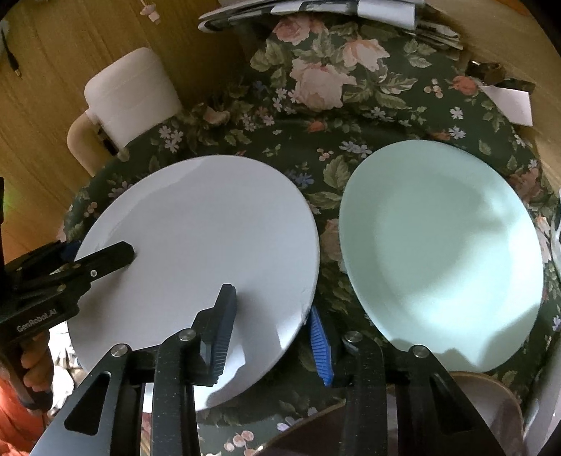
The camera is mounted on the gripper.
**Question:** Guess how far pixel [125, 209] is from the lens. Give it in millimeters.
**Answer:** approximately 175 millimeters

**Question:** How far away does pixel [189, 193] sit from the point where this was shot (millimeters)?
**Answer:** approximately 177 millimeters

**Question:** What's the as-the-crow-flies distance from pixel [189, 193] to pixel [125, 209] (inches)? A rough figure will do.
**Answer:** approximately 3 inches

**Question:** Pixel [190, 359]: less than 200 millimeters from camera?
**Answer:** yes

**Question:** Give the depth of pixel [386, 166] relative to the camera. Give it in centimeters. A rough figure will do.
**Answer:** approximately 16 centimeters

